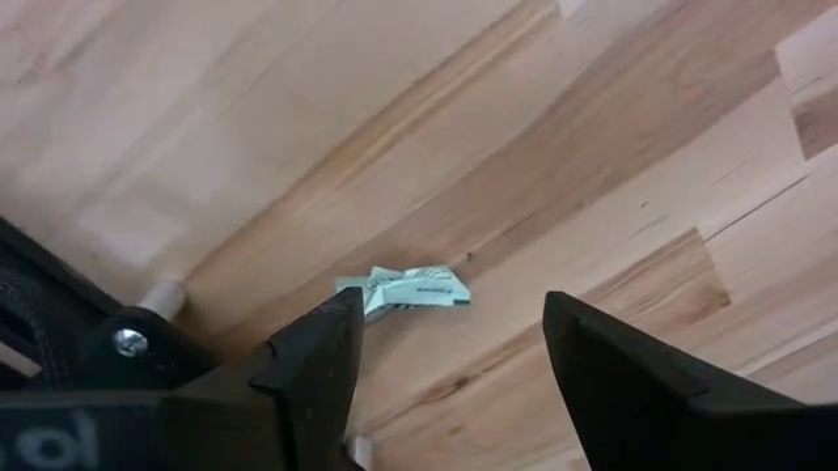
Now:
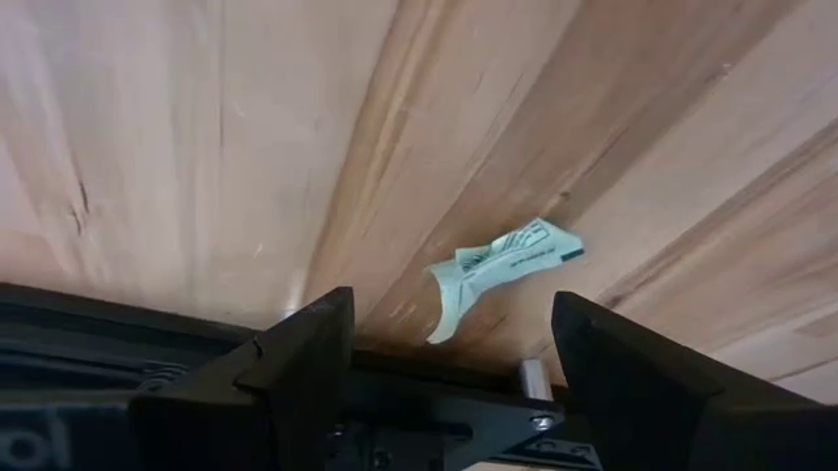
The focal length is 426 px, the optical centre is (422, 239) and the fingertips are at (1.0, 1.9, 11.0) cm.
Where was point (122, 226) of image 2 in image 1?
[73, 106]
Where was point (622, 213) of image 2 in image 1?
[502, 288]
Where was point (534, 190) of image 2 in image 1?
[450, 242]
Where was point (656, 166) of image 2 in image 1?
[532, 258]
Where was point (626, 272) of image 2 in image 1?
[482, 351]
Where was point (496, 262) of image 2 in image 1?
[409, 281]
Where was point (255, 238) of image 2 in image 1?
[204, 182]
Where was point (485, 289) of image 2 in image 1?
[392, 302]
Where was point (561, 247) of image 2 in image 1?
[455, 292]
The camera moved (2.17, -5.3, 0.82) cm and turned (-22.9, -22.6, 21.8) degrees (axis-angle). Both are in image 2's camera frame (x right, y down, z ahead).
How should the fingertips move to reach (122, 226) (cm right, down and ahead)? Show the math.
Same point in image 1: (73, 106)
Lens distortion: small
Without the rotation = (73, 106) rotated by (22.9, 22.6, -21.8) degrees = (215, 55)
Parallax in y = 55 − 226 = -171 px
Pixels from centre = 55 − 239 = -184 px
Depth = (focal length × move down − pixels from centre × move ahead) ÷ parallax = (426 × (-5.3) − (-184) × 0.82) ÷ (-171) = (-2257.8 − (-150.88)) ÷ (-171) = -2106.92 ÷ (-171) = 12.3 cm
Right of the camera = (x − centre x) × depth ÷ focal length = (122 − 422) × 12.3 ÷ 426 = -8.7 cm
Down from the camera = (y − centre y) × depth ÷ focal length = (226 − 239) × 12.3 ÷ 426 = -0.4 cm
From the fingertips = (right, down, depth) − fingertips = (-8.7, -0.4, 12.3) − (1.0, 1.9, 11.0) = (-9.7, -2.3, 1.3) cm
Is that point where the fingertips would close? no
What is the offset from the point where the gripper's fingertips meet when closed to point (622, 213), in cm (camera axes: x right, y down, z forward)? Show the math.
Same point in image 1: (502, 288)
Lens distortion: small
Without the rotation = (502, 288) rotated by (22.9, 22.6, -21.8) degrees = (689, 28)
Parallax in y = 28 − 213 = -185 px
Pixels from centre = 28 − 239 = -211 px
Depth = (focal length × move down − pixels from centre × move ahead) ÷ parallax = (426 × (-5.3) − (-211) × 0.82) ÷ (-185) = (-2257.8 − (-173.02)) ÷ (-185) = -2084.78 ÷ (-185) = 11.3 cm
Right of the camera = (x − centre x) × depth ÷ focal length = (622 − 422) × 11.3 ÷ 426 = 5.3 cm
Down from the camera = (y − centre y) × depth ÷ focal length = (213 − 239) × 11.3 ÷ 426 = -0.7 cm
From the fingertips = (right, down, depth) − fingertips = (5.3, -0.7, 11.3) − (1.0, 1.9, 11.0) = (4.3, -2.6, 0.3) cm
Is that point where the fingertips would close? no
